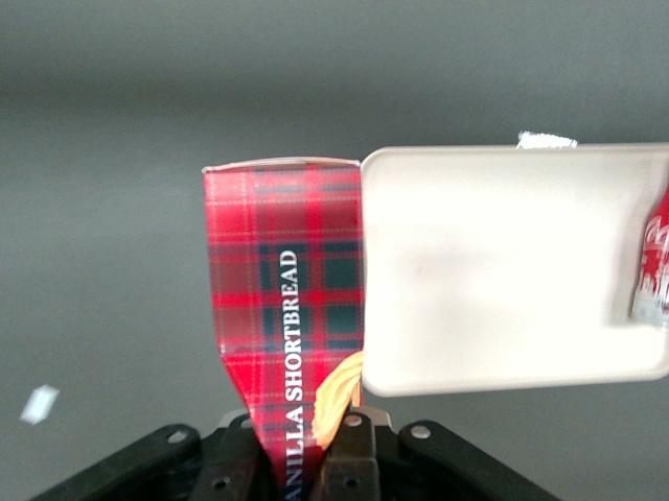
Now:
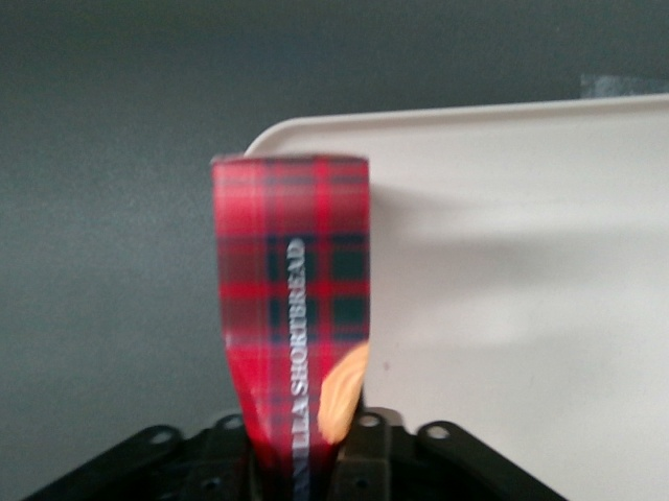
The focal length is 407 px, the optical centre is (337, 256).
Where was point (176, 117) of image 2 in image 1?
[327, 138]
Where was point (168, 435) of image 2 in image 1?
on the gripper
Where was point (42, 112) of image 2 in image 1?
[262, 132]
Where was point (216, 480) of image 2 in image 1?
on the gripper
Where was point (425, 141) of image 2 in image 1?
[447, 156]
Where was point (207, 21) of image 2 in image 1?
[345, 92]
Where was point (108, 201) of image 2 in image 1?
hidden
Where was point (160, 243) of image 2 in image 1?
hidden
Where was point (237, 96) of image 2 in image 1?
[358, 129]
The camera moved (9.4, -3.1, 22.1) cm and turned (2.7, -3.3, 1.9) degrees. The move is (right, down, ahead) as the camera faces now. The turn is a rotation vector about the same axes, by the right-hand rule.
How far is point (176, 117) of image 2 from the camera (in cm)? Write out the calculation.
Same point in image 1: (327, 138)
Lens distortion: small
With the camera's turn undone = (327, 138) rotated by (-2.7, 3.3, -1.9) degrees = (347, 159)
Disparity in x = 347 − 176 = 171 px
Pixels from centre = 347 − 337 = 10 px
Depth = (focal length × move right − pixels from centre × move ahead) / disparity = (407 × 9.4 − 10 × 22.1) / 171 = (3825.8 − 221) / 171 = 3604.8 / 171 = 21.1 cm
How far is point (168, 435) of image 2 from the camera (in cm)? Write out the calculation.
Same point in image 1: it moves with the camera, so can't triangulate
Depth ≈ 11.0 cm
